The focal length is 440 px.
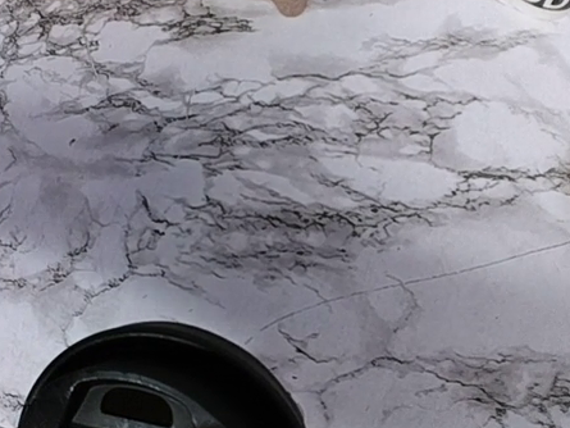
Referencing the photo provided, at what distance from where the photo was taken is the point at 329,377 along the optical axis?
0.668ft

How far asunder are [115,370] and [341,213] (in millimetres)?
158

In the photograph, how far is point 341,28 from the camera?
0.27 m

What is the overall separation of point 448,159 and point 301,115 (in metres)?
0.09

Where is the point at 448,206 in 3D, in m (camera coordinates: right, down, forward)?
(0.087, -0.004, 0.224)

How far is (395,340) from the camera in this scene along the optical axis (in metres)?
0.21

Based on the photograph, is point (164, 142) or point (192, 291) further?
point (164, 142)

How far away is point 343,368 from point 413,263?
2.46 inches

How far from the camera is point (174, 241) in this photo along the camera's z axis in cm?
23.8

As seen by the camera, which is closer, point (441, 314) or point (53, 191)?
point (441, 314)

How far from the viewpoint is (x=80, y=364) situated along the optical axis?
0.10m

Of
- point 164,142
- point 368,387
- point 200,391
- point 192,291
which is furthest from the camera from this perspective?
point 164,142

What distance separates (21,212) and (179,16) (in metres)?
0.18

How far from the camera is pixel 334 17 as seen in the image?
10.86 inches

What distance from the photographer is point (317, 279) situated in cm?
22.1

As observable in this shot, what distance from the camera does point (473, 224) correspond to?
0.22m

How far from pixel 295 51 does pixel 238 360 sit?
0.718 ft

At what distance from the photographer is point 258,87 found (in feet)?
0.87

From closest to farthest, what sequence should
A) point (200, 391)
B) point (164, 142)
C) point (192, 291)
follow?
point (200, 391), point (192, 291), point (164, 142)

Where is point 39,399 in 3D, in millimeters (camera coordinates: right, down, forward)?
(-63, 47, 95)

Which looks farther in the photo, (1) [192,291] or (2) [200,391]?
(1) [192,291]

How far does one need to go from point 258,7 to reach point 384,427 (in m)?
0.27

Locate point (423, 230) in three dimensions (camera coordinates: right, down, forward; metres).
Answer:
(0.072, 0.008, 0.222)
